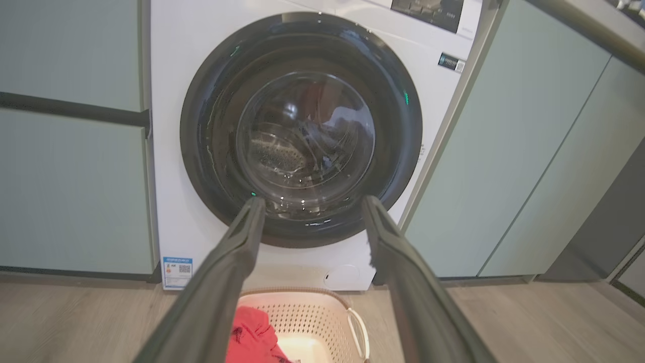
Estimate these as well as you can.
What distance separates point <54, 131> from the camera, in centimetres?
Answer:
43.2 cm
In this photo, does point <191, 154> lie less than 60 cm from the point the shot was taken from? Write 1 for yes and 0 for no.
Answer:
1
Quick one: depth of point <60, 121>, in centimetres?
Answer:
42.7 cm
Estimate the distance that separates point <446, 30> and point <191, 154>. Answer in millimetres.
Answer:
550 mm
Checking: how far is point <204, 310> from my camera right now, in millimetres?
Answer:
65 mm
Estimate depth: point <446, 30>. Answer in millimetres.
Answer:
484 mm
